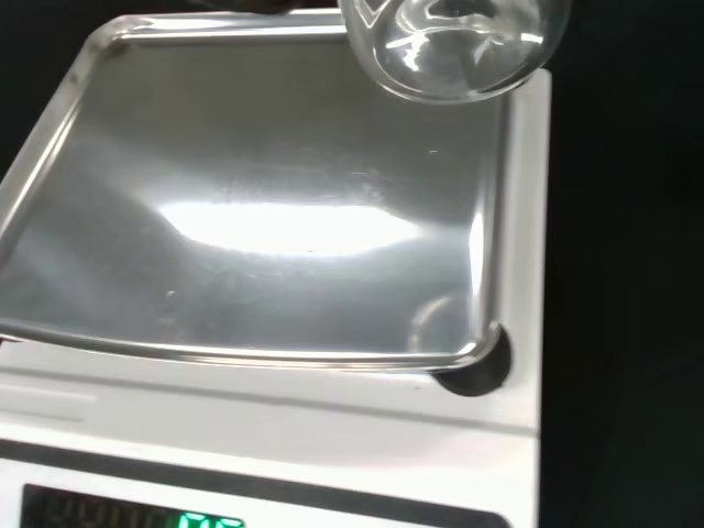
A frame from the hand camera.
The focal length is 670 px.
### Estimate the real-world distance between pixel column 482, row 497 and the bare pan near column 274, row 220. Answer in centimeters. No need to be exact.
11 cm

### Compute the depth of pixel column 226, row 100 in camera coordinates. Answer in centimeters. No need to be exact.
28 cm

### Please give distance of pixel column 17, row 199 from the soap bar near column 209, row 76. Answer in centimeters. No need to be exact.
The camera can't see the soap bar from here.

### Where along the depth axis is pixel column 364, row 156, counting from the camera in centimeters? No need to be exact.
24 cm

